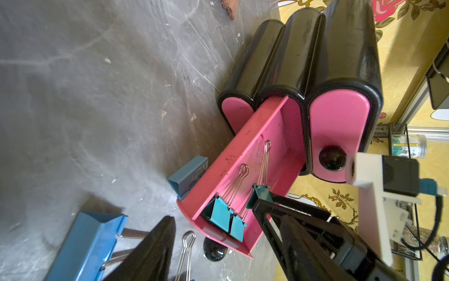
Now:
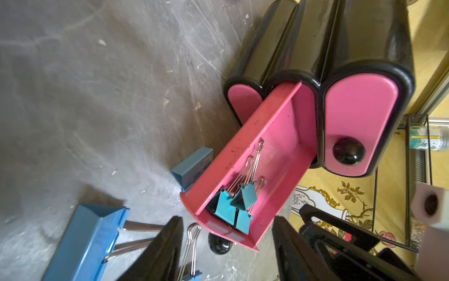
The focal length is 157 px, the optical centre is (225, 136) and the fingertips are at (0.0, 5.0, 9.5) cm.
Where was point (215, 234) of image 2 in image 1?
[210, 239]
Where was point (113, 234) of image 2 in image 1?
[111, 242]
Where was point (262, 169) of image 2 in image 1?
[255, 177]
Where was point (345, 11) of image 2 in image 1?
[325, 34]
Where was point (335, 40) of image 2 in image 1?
[316, 59]
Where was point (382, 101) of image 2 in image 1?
[357, 113]
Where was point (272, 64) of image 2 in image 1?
[261, 79]
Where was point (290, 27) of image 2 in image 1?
[278, 46]
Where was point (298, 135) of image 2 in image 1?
[287, 144]
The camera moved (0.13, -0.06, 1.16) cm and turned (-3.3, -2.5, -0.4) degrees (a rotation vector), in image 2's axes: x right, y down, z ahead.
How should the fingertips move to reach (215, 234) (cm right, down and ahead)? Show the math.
In image 1: (210, 239)
Lens distortion: small
Corrected for the turn = (210, 239) rotated by (3.3, 2.5, 0.4) degrees = (217, 226)
Parallax in y = 226 − 234 = -8 px, too small to triangulate
Depth by eye ≈ 17.9 cm
Right of the camera ≈ -1.2 cm
Down from the camera ≈ 10.5 cm
From the fingertips = (right, down, depth) − fingertips = (-1.2, 10.5, 17.9) − (0.0, 5.0, 9.5) = (-1.2, 5.5, 8.4) cm
Would closing now pinch that exact spot? no
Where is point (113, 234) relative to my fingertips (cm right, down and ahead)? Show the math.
In image 1: (111, 242)
Lens distortion: small
Corrected for the turn = (111, 242) rotated by (3.3, 2.5, 0.4) degrees = (124, 226)
Parallax in x = 124 − 113 = 11 px
Pixels from centre = 124 − 225 = -101 px
Depth = (focal length × move right − pixels from centre × move ahead) ÷ parallax = (157 × 0.13 − (-101) × 1.16) ÷ 11 = (20.41 − (-117.16)) ÷ 11 = 137.57 ÷ 11 = 12.5 cm
Right of the camera ≈ -9.0 cm
Down from the camera ≈ 7.4 cm
From the fingertips = (right, down, depth) − fingertips = (-9.0, 7.4, 12.5) − (0.0, 5.0, 9.5) = (-9.0, 2.4, 3.0) cm
Would closing now pinch that exact spot? no
